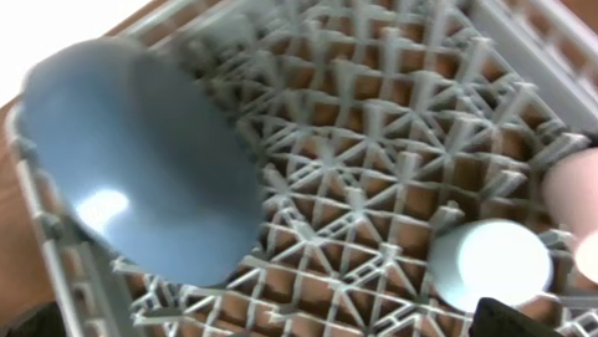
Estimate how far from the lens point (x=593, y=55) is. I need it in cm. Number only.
33.4
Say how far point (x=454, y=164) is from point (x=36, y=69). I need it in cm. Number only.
35.3
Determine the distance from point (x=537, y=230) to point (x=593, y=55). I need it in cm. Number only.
14.7
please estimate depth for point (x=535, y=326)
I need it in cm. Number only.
7.8
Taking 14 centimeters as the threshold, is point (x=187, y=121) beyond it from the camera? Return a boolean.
True
